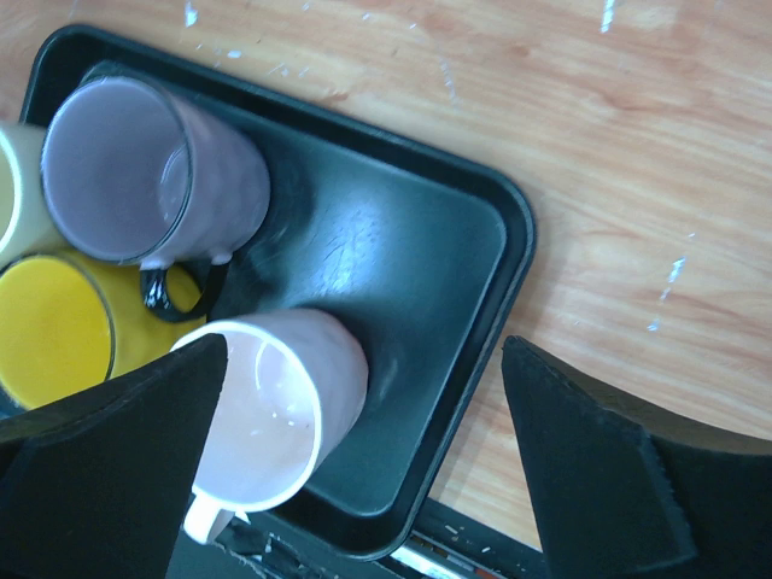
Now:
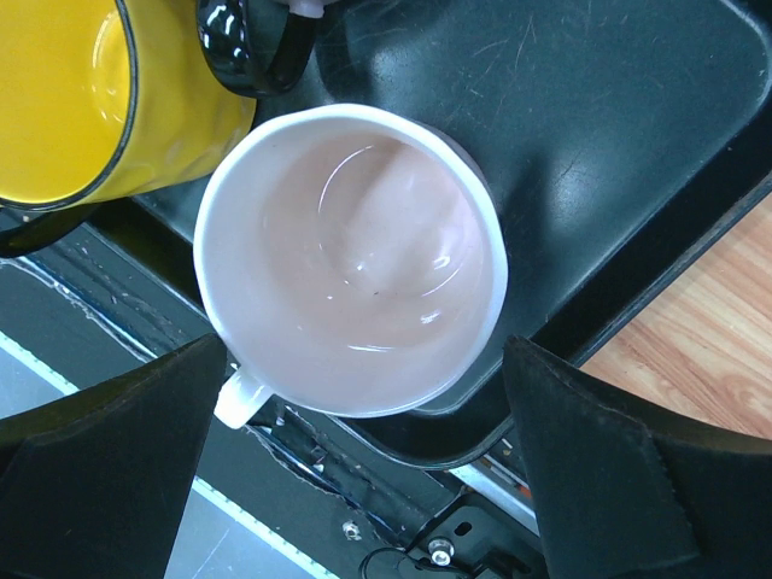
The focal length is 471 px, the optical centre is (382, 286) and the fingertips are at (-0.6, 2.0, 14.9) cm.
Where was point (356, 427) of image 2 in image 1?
[315, 536]
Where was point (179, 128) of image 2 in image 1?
[146, 352]
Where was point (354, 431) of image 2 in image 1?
[317, 538]
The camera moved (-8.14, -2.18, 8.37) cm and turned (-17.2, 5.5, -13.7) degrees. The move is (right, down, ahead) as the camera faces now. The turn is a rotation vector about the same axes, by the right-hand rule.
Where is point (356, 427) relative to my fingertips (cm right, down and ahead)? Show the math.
Same point in image 1: (315, 536)
Lens distortion: small
Without the rotation = (315, 536) rotated by (17.2, -5.5, 13.7) degrees = (240, 354)
Shift in x = 240 - 356 = -116 px
Pixels from centre = 240 - 382 = -142 px
Depth = (focal length * move right - pixels from centre * move ahead) / shift = (471 * (-8.14) - (-142) * 8.37) / (-116) = (-3833.94 - (-1188.54)) / (-116) = -2645.4 / (-116) = 22.8 cm
Right of the camera = (x - centre x) * depth / focal length = (356 - 382) * 22.8 / 471 = -1.3 cm
Down from the camera = (y - centre y) * depth / focal length = (427 - 286) * 22.8 / 471 = 6.8 cm
Offset = (right, down, depth) - fingertips = (-1.3, 6.8, 22.8) - (-0.6, 2.0, 14.9) = (-0.7, 4.8, 7.9) cm
Between the fingers? no
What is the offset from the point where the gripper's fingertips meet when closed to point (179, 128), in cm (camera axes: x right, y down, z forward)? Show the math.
Same point in image 1: (146, 352)
Lens distortion: small
Without the rotation = (146, 352) rotated by (17.2, -5.5, 13.7) degrees = (88, 142)
Shift in x = 88 - 179 = -91 px
Pixels from centre = 88 - 382 = -294 px
Depth = (focal length * move right - pixels from centre * move ahead) / shift = (471 * (-8.14) - (-294) * 8.37) / (-91) = (-3833.94 - (-2460.78)) / (-91) = -1373.16 / (-91) = 15.1 cm
Right of the camera = (x - centre x) * depth / focal length = (179 - 382) * 15.1 / 471 = -6.5 cm
Down from the camera = (y - centre y) * depth / focal length = (128 - 286) * 15.1 / 471 = -5.1 cm
Offset = (right, down, depth) - fingertips = (-6.5, -5.1, 15.1) - (-0.6, 2.0, 14.9) = (-5.9, -7.1, 0.2) cm
Between the fingers? no
